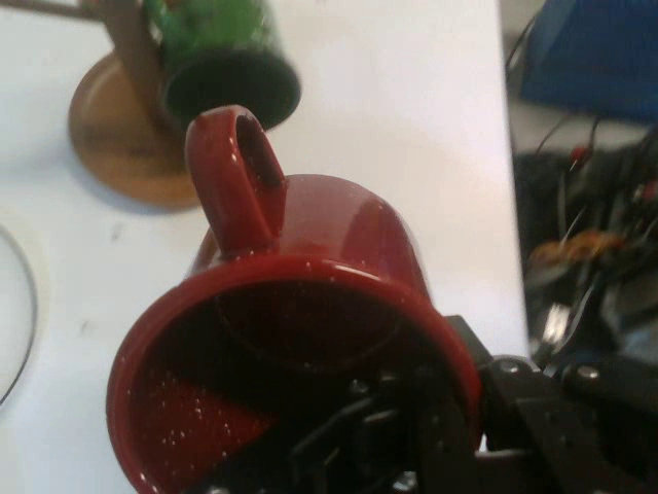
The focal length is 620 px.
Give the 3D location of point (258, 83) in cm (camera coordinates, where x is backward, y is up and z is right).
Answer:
(-41.3, 10.8, -4.7)

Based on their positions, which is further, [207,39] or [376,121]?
[376,121]

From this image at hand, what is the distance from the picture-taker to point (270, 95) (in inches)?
16.46

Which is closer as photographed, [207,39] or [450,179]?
[207,39]

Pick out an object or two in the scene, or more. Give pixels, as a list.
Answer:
- red mug [307,298]

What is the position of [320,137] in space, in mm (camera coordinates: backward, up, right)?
(-502, 88, -8)

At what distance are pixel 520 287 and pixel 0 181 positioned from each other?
0.402 m

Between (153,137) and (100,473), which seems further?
(153,137)

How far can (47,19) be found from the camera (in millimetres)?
523

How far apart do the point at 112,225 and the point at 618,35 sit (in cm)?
84.3

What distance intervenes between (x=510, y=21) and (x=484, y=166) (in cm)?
101.7

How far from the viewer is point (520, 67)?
126.8 cm

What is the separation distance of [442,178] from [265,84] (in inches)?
6.48

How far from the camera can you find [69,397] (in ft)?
1.421

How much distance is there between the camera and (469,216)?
486mm

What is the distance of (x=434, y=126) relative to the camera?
0.508 meters

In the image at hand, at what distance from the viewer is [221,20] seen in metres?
0.376

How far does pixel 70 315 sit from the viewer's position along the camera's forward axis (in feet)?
1.472
